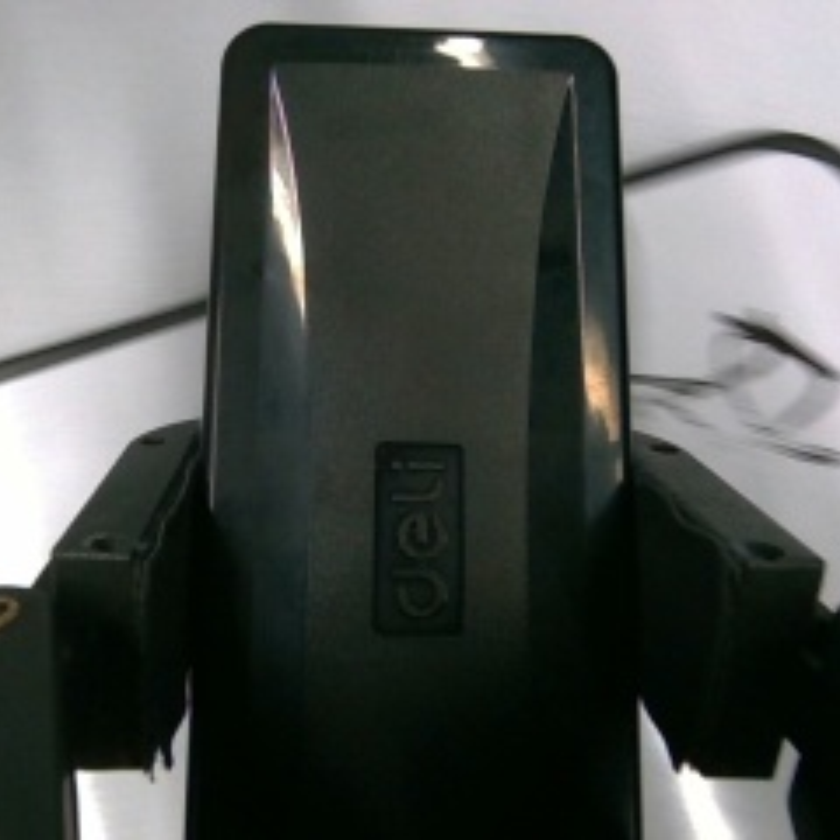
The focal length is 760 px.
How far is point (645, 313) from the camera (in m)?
0.120
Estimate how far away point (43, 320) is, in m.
0.119
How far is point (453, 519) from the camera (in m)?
0.076
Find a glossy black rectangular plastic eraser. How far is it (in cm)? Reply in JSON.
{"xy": [418, 586], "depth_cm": 7.6}
